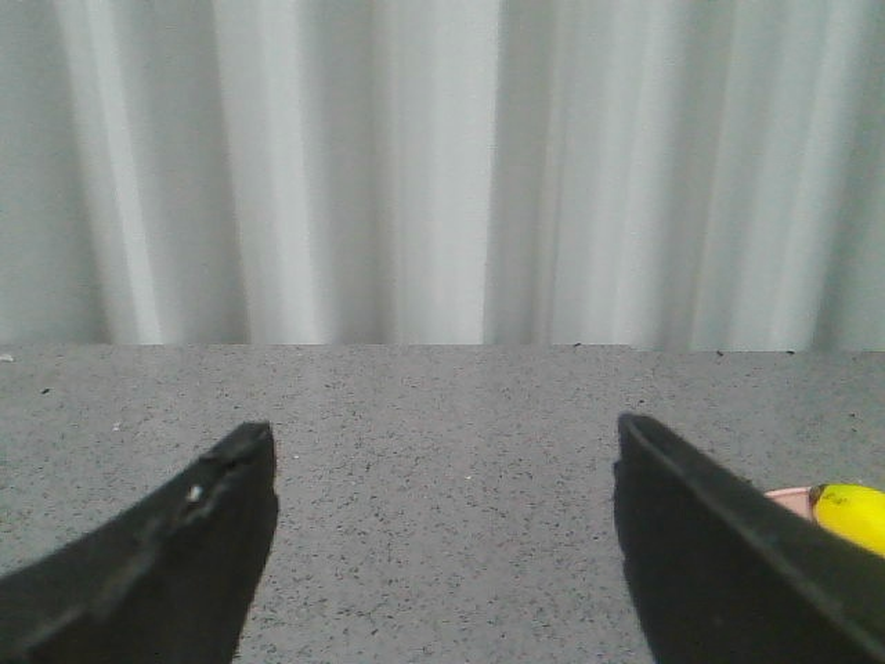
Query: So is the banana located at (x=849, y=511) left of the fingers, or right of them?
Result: right
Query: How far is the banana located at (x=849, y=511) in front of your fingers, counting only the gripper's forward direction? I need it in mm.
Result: 199 mm
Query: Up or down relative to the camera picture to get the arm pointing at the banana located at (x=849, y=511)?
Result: down
